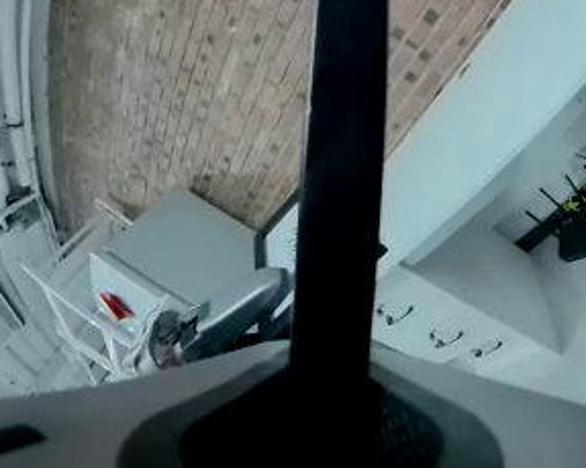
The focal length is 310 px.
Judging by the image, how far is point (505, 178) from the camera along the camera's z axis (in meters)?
0.457

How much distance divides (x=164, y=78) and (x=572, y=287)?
1.804 metres

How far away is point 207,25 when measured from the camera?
1000 mm

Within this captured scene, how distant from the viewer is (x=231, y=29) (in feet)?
3.234

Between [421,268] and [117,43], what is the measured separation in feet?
5.021

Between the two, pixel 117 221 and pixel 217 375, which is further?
pixel 117 221

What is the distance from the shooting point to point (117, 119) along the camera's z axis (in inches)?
57.03

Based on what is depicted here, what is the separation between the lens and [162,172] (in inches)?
62.30

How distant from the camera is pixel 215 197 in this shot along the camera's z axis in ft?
5.136

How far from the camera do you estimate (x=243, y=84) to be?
3.668 feet

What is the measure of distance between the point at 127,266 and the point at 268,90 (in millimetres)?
862

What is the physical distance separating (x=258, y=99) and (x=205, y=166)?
0.471 meters

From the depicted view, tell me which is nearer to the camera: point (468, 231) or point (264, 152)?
point (468, 231)

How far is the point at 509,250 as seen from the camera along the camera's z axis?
3.341ft

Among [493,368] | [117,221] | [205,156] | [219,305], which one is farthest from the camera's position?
[117,221]

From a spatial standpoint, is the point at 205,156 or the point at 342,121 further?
the point at 205,156

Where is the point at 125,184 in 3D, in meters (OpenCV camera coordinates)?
(-1.014, -0.276, 1.754)

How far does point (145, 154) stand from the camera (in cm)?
153.5

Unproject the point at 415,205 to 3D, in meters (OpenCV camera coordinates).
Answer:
(0.276, -0.062, 0.659)

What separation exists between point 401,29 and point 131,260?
4.183ft

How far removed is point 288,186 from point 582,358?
4.178 feet

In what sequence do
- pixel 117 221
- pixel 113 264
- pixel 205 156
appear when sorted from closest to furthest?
pixel 113 264 < pixel 205 156 < pixel 117 221

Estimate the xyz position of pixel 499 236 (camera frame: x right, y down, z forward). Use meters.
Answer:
(0.799, 0.024, 1.050)
